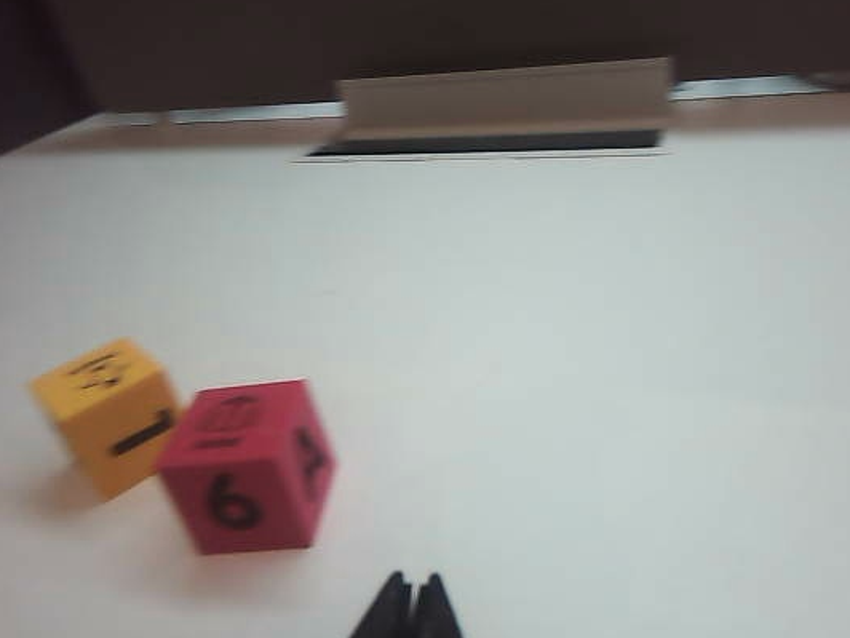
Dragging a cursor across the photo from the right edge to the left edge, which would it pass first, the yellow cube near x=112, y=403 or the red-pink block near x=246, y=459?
The red-pink block.

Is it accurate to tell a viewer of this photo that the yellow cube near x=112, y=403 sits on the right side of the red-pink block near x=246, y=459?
No.

